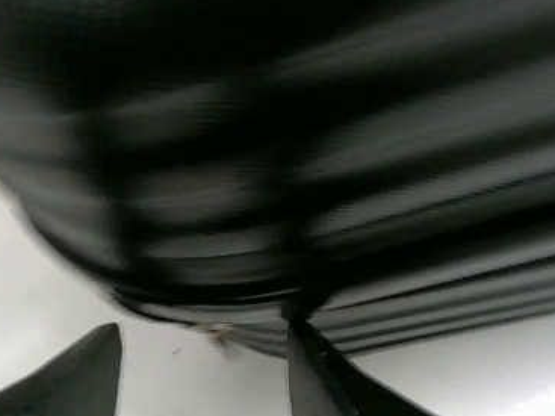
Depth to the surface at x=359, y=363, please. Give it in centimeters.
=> 23.1 centimeters.
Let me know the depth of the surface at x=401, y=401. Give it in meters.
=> 0.096 meters.
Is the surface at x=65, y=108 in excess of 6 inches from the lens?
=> No.
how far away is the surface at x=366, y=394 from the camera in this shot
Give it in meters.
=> 0.097 meters.
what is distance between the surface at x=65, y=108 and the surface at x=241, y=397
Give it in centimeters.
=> 17.7 centimeters.
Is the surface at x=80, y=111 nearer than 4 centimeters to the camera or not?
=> No.
